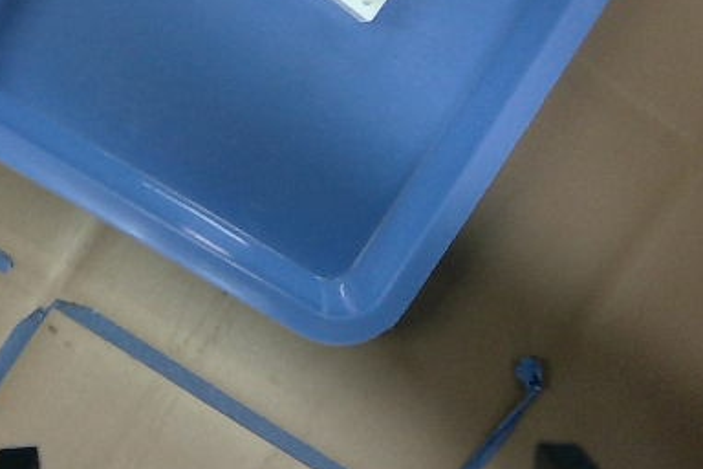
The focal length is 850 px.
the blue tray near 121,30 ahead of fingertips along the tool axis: 0.283 meters.
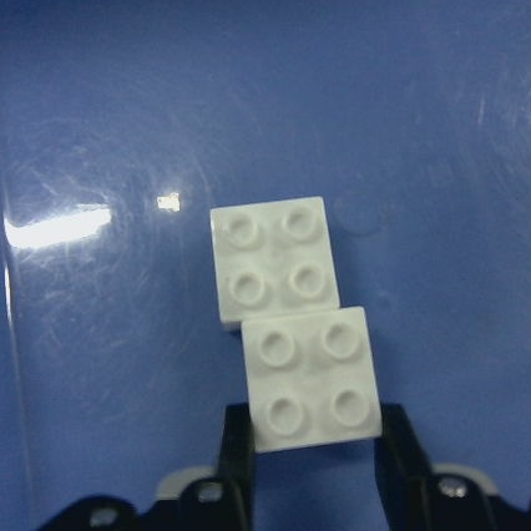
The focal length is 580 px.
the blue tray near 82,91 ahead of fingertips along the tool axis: 0.041 meters.
